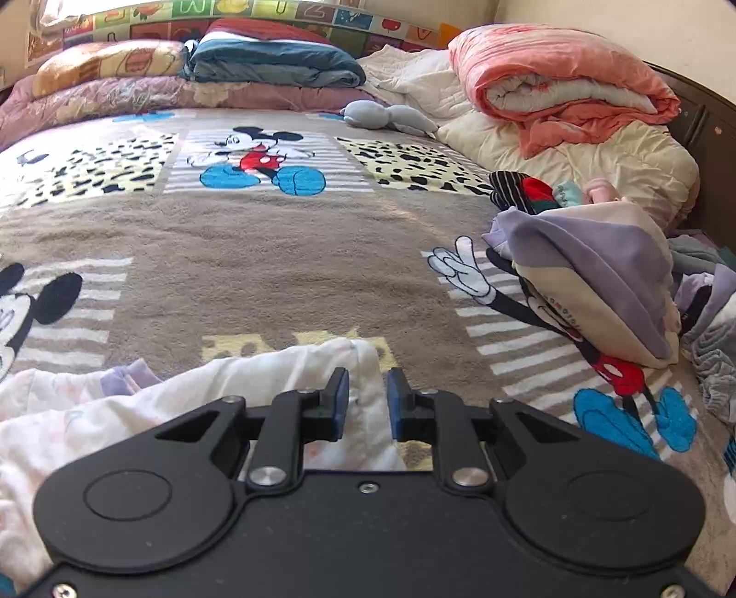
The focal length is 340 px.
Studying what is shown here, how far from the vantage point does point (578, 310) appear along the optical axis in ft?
1.058

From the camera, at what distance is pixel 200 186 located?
403 mm

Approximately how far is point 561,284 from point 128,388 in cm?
38.9

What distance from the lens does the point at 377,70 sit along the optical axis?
1.015 m

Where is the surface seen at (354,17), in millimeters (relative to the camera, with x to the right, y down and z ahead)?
(-66, -1189, 1102)

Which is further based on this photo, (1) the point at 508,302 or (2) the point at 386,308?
(1) the point at 508,302

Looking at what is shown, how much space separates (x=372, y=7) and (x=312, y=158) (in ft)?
3.896

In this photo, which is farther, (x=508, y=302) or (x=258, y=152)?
(x=258, y=152)

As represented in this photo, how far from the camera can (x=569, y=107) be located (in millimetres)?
596

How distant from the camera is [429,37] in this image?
124.8 cm

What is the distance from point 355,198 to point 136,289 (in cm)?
30.1

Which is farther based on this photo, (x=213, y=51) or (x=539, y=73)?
(x=213, y=51)

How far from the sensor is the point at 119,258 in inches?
10.40

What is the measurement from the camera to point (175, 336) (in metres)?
0.222

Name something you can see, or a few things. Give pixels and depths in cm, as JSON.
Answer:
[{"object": "grey soft toy", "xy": [391, 117], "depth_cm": 82.4}, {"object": "garment", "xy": [138, 414], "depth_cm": 12.0}, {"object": "Mickey Mouse blanket", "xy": [276, 258], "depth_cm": 31.4}]

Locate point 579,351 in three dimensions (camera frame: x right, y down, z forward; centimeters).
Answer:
(21.9, 5.8, 30.6)

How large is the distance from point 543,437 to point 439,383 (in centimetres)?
17.4

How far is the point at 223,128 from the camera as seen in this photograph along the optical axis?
63.1 cm
